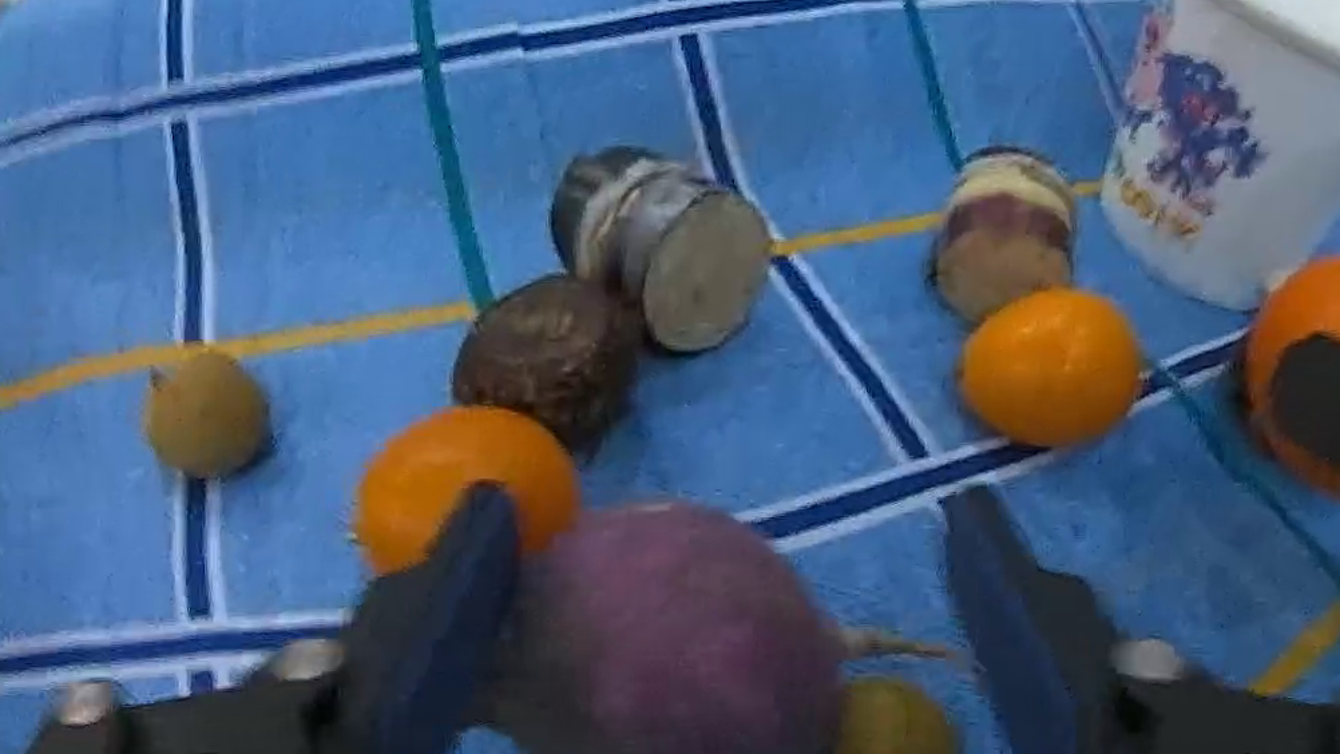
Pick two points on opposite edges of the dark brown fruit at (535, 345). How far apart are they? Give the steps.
True size ~ 3.6 cm
Opposite edges: (474, 319), (633, 386)
Size in the image = sqrt((633 - 474)**2 + (386 - 319)**2) = 173 px
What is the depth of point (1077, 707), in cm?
6.6
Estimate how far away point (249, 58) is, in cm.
19.8
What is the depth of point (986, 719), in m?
0.128
